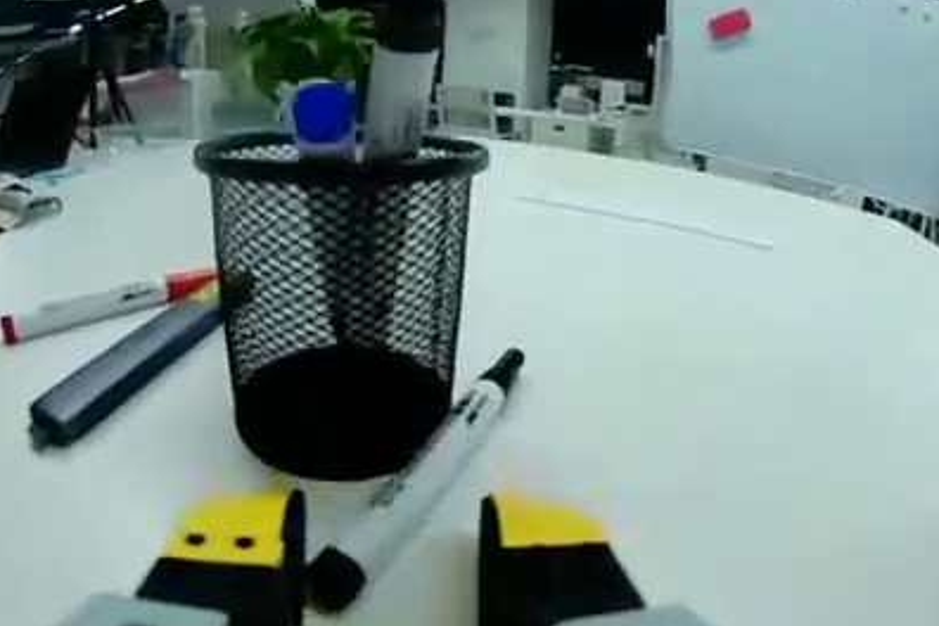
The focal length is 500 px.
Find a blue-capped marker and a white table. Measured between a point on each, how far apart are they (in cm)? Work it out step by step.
Blue-capped marker: pixel (321, 115), depth ≈ 10.5 cm
White table: pixel (731, 373), depth ≈ 19.7 cm
Difference in the image plane ≈ 19.8 cm
Depth difference = 19.7 - 10.5 = 9.2 cm
Distance = √(difference in the image plane² + depth difference²) = √(19.8² + 9.2²) = 21.8 cm
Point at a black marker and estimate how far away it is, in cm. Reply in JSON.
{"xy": [418, 473], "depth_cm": 13.2}
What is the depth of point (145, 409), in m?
0.167
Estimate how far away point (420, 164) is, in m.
0.114
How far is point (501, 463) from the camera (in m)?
0.152
